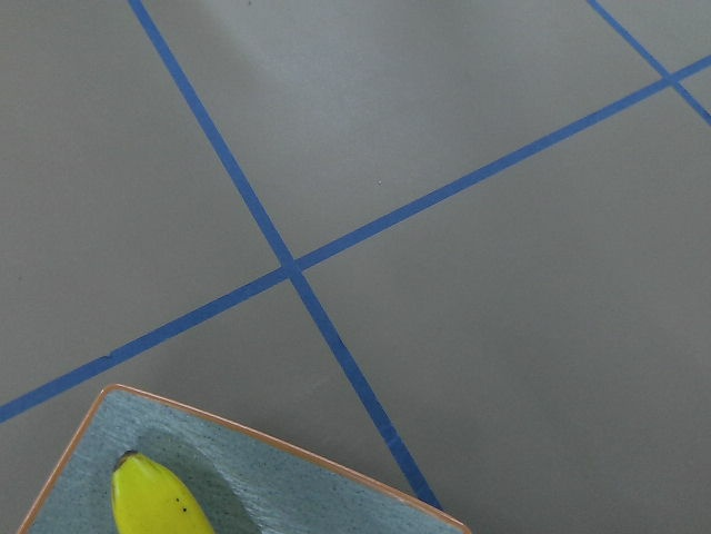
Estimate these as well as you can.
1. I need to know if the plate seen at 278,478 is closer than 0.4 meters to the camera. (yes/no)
yes
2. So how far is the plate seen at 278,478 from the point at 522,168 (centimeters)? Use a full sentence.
The actual distance between the plate seen at 278,478 and the point at 522,168 is close to 30.9 centimeters.
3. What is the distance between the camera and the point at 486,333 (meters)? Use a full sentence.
From where the picture was taken, the point at 486,333 is about 0.372 meters away.
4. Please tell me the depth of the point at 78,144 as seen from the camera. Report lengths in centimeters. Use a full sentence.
The camera is separated from the point at 78,144 by 39.7 centimeters.
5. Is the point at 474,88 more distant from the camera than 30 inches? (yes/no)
no
